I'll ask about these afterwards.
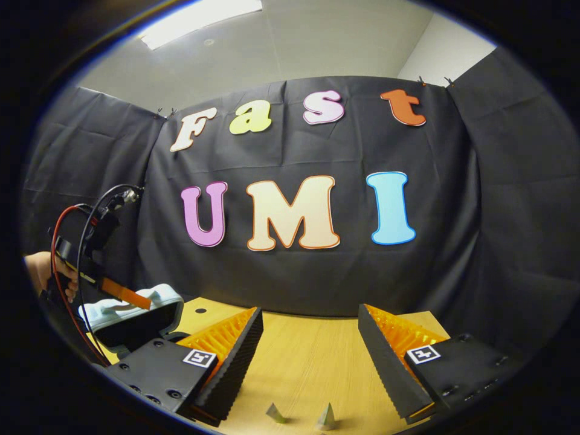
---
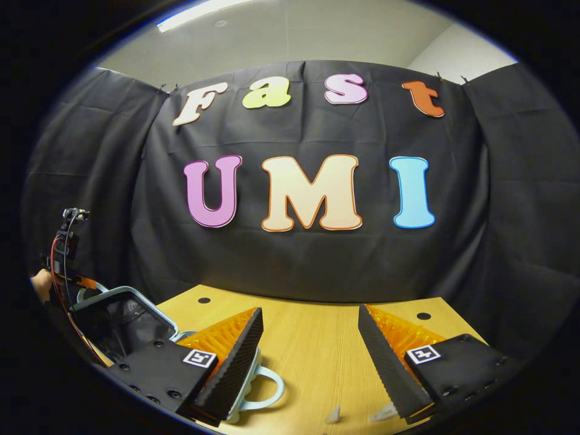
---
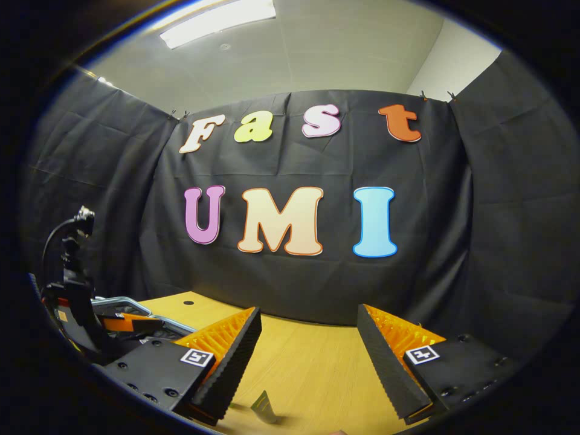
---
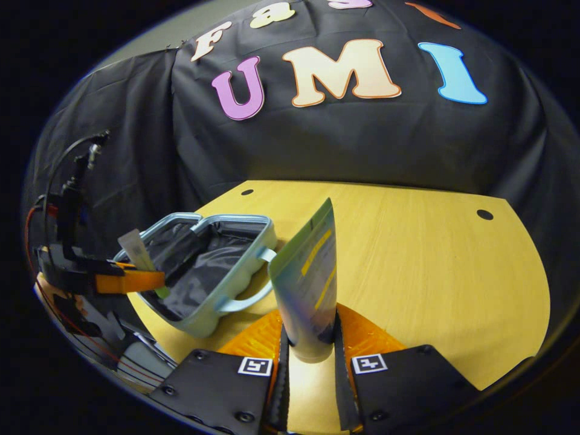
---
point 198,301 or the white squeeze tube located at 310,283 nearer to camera The white squeeze tube located at 310,283.
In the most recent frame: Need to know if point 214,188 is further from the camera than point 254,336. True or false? True.
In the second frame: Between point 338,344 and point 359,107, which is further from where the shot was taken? Point 359,107.
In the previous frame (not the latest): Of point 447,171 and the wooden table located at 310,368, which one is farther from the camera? Point 447,171.
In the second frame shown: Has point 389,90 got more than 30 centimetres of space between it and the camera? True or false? True.
